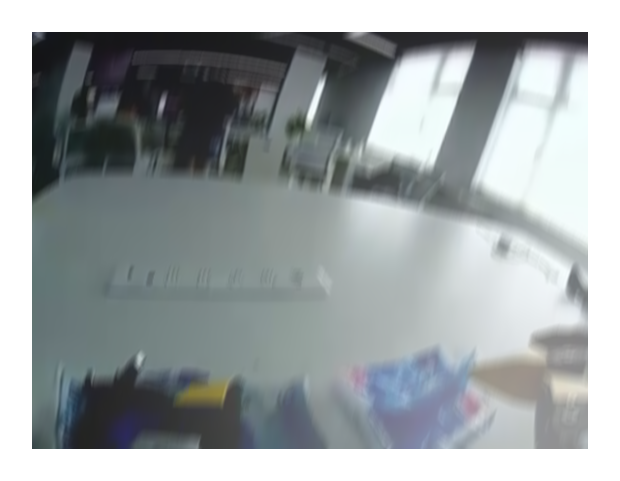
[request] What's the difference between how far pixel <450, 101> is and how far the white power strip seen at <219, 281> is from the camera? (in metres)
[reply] 2.343
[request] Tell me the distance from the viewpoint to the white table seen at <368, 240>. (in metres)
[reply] 0.554
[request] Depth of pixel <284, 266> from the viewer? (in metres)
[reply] 0.385
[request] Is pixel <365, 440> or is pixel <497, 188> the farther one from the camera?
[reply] pixel <497, 188>
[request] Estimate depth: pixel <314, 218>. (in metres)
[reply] 0.606
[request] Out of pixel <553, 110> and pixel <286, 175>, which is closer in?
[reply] pixel <553, 110>
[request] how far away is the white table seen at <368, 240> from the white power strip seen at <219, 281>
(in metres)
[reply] 0.334
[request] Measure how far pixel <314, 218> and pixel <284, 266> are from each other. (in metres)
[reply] 0.241
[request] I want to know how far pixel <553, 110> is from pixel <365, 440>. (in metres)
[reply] 2.716
